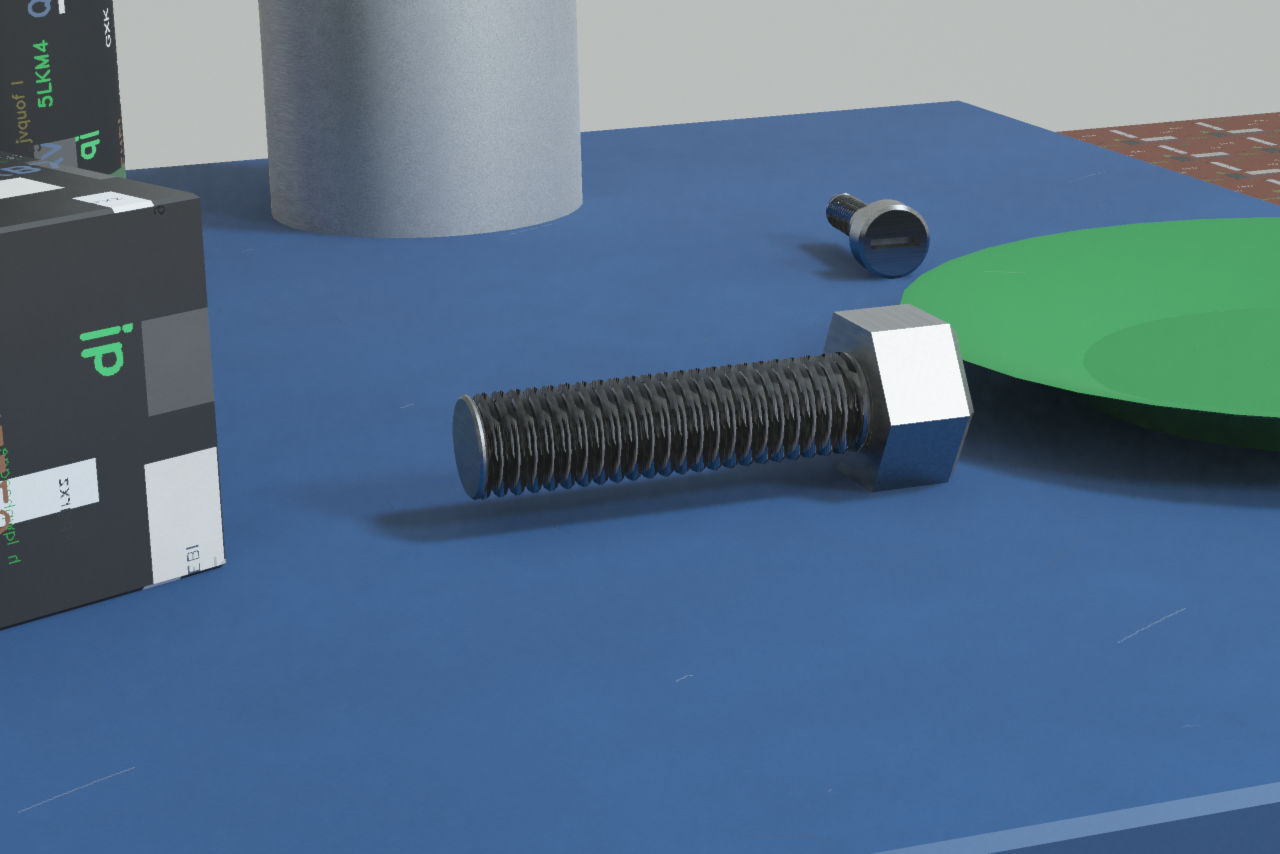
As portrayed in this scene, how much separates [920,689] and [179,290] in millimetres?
145

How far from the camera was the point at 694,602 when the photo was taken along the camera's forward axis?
18.05 inches

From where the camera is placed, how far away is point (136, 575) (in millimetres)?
469

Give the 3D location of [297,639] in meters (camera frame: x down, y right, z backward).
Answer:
(0.035, -0.056, -0.446)

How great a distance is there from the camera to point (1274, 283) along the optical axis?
63.8cm

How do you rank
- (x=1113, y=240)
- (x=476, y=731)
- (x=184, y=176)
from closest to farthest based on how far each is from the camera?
1. (x=476, y=731)
2. (x=1113, y=240)
3. (x=184, y=176)

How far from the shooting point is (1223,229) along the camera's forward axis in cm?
65.9

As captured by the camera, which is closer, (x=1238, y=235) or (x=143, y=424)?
(x=143, y=424)

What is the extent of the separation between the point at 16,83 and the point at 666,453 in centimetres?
19.4

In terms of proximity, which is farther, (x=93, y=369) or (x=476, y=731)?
(x=93, y=369)

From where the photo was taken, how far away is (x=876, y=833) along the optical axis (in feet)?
1.21

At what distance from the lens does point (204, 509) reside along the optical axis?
47.7 cm

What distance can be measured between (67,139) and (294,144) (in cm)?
14.6

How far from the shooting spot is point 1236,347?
0.60 m

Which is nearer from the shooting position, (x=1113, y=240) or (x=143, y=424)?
(x=143, y=424)

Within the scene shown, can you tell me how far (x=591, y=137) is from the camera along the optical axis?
89.8 cm

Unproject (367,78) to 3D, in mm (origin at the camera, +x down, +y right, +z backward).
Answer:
(-95, -74, -740)

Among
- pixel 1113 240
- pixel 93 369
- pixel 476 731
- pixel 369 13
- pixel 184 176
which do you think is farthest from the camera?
pixel 184 176

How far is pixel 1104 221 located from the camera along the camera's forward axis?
749 mm

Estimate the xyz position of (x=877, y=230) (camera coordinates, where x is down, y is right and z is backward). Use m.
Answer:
(-0.049, 0.059, -0.682)

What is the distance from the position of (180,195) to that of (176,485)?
0.05 metres

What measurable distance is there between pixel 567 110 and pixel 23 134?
202mm

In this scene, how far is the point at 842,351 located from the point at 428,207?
0.25 metres
